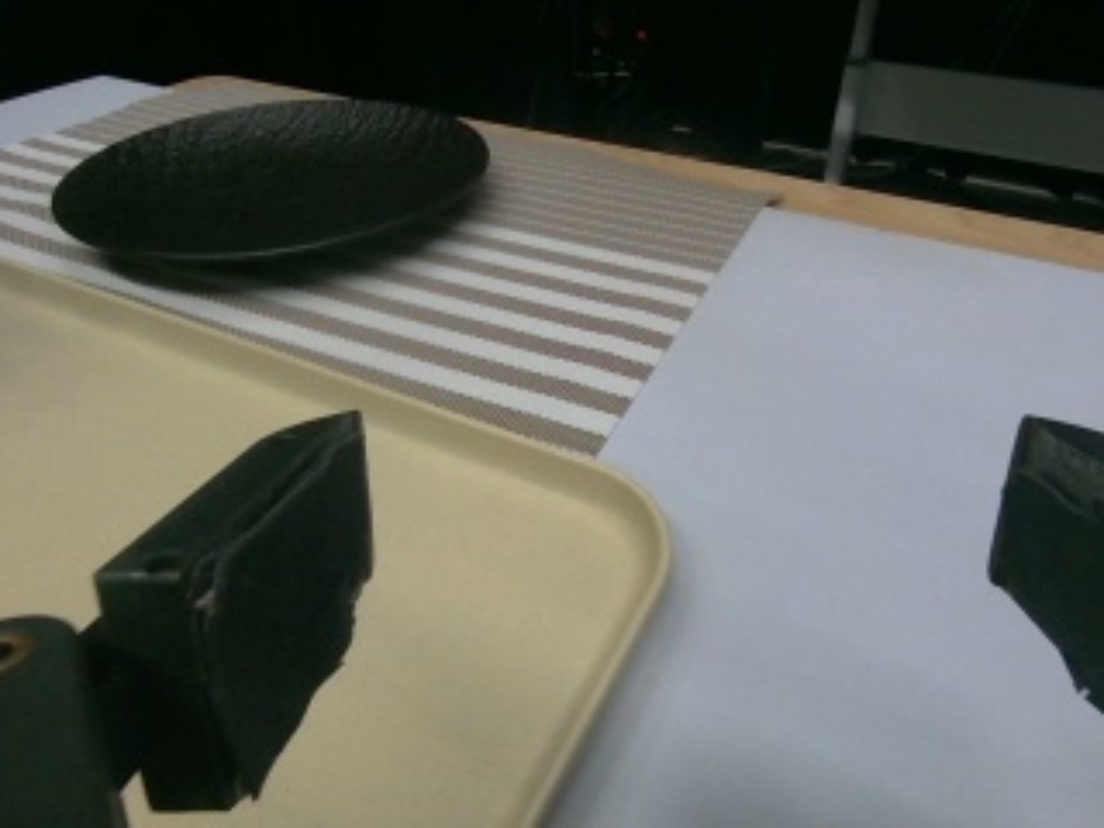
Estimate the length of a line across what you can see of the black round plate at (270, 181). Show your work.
Real size ≈ 20.3 cm
Edge pixels: (53, 213), (483, 147)
Size in pixels = √((483 - 53)² + (213 - 147)²) = 435 px
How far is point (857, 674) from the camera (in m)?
0.187
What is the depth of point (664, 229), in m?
0.378
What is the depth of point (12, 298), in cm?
31.4
